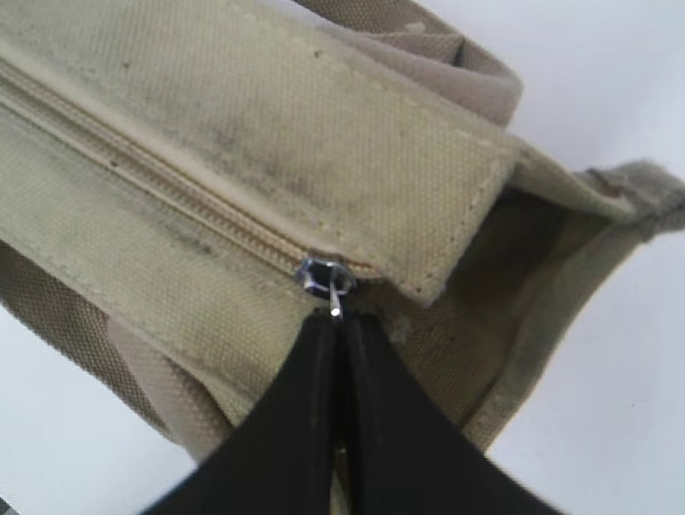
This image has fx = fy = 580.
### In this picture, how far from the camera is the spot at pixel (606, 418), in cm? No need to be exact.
Close to 27 cm.

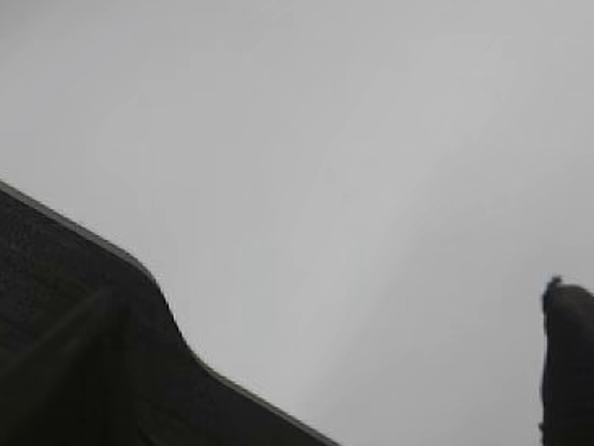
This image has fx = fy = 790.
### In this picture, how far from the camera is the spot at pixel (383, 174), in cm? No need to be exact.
Close to 32 cm.

